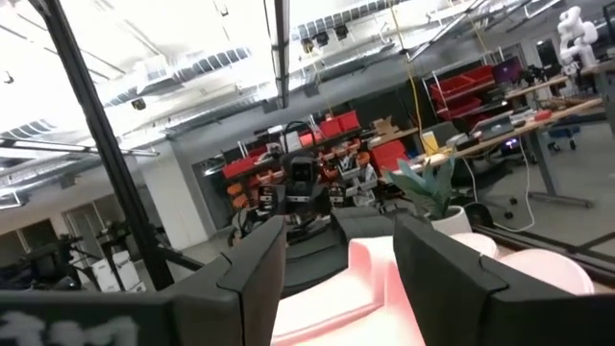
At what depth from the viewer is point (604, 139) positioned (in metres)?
3.625

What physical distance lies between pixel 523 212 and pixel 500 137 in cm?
85.0

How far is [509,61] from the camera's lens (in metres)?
4.326

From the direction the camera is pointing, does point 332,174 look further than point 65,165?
No

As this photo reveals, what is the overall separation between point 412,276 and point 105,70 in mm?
4172

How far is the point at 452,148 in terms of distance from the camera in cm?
240.2

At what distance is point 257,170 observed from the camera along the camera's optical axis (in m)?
2.518

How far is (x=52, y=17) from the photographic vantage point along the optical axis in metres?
0.677

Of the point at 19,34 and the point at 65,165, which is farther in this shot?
the point at 65,165

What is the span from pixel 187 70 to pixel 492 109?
4.078 m

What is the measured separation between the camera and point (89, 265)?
4.490 metres

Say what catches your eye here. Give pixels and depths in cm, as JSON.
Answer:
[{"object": "pink slides", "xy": [389, 280], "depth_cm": 24.4}]

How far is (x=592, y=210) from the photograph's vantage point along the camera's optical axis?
7.551ft

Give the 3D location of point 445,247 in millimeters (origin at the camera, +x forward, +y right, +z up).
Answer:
(77, 34, -18)

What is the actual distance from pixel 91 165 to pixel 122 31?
2632mm

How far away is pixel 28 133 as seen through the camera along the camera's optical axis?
3.681 m

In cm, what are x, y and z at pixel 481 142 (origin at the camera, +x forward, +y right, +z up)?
(233.2, 131.4, 24.1)

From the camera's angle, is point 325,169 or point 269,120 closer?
point 325,169
